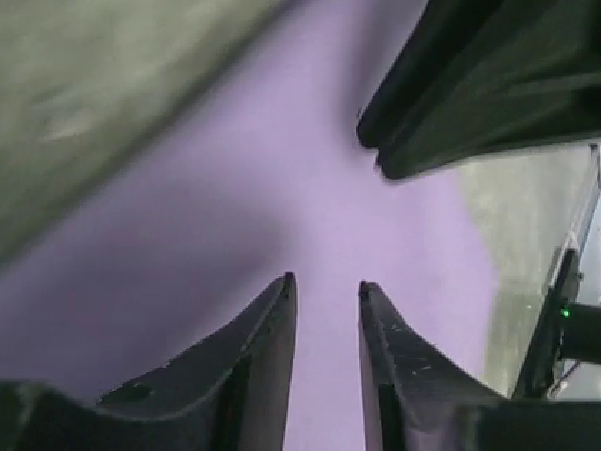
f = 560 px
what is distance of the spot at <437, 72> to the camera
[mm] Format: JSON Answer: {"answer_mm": 169}
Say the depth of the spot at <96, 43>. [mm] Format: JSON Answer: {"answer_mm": 154}
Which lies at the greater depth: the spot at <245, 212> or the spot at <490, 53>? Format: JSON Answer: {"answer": "spot at <245, 212>"}
